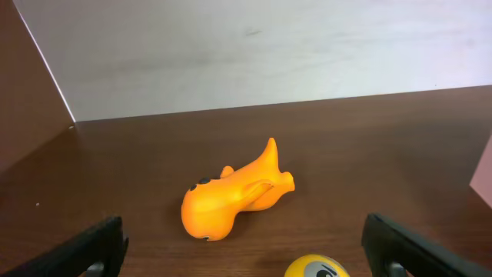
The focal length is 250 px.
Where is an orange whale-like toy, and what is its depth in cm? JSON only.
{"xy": [248, 188], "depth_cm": 28.2}
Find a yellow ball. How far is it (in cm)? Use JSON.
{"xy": [313, 265], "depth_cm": 19.4}
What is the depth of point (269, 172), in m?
0.300
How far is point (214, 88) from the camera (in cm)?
61.7
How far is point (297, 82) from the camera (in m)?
0.593
